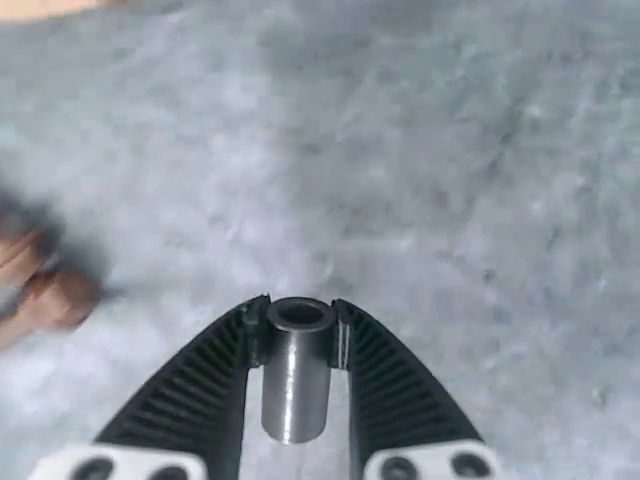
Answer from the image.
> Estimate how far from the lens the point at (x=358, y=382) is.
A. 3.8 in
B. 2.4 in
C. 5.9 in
A.
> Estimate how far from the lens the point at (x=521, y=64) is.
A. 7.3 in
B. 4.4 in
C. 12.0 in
B.
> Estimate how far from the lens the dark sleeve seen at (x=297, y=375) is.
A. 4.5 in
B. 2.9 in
A.
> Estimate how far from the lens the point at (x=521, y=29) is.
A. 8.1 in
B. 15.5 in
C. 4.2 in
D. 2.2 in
C.
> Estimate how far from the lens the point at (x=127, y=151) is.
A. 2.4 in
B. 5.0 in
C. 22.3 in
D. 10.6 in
B.
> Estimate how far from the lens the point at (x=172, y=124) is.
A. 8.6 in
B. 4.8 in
B.
